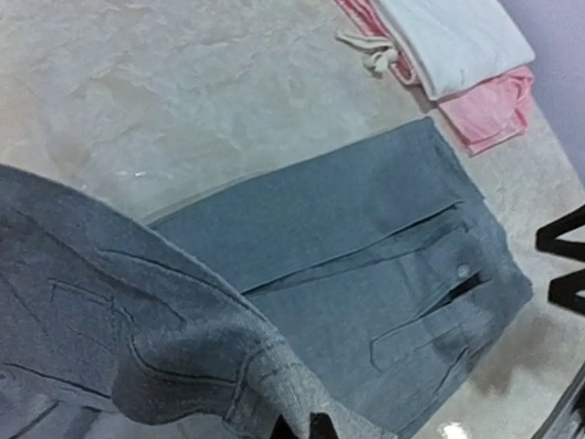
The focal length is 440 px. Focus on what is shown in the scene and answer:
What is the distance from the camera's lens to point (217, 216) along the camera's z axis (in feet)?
1.075

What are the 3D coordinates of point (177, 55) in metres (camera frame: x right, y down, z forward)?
(-0.105, -0.148, 0.370)

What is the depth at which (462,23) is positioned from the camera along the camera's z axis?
491 mm

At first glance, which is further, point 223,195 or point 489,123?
point 489,123

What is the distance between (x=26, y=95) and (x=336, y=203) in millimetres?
282

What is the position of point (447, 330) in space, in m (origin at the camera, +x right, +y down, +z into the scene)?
(0.140, 0.101, 0.371)

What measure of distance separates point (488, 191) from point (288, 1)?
31.2cm

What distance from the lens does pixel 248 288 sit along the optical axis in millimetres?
313

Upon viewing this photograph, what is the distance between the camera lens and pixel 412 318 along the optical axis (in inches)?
14.20

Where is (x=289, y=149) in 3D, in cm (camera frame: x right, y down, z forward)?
(-0.3, -6.2, 38.2)

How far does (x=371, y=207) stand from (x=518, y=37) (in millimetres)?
401

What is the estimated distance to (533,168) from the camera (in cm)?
51.6

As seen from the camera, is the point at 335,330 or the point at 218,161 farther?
the point at 218,161

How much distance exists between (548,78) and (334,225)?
1.665 feet

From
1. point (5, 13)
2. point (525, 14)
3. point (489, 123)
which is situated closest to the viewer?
point (5, 13)

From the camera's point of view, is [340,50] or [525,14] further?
[525,14]

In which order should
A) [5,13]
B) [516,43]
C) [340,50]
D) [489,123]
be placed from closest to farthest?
[5,13], [340,50], [489,123], [516,43]

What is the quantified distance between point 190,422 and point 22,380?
113mm

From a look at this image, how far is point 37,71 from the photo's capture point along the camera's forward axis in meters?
0.315

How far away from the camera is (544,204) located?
50.3 cm

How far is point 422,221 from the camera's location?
40.4cm

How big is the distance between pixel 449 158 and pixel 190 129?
0.273 m

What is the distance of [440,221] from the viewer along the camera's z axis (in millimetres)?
412
